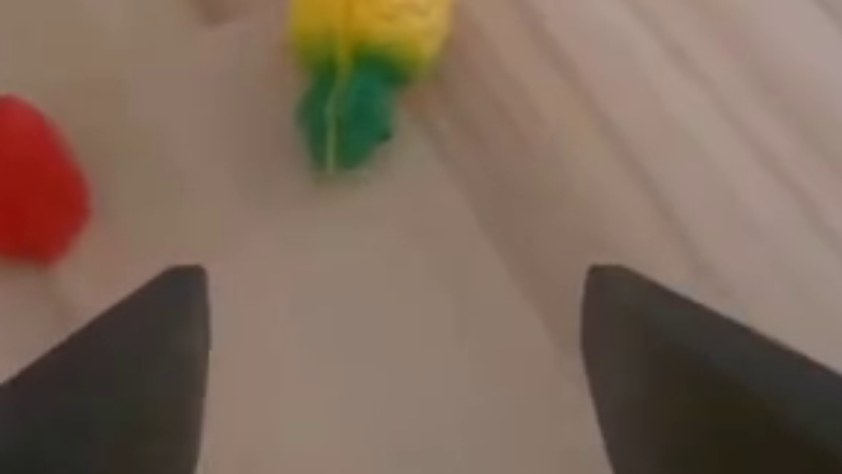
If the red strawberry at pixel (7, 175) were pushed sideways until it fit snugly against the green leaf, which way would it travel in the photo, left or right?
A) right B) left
A
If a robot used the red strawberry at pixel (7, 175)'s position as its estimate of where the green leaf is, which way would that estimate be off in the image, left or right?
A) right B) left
B
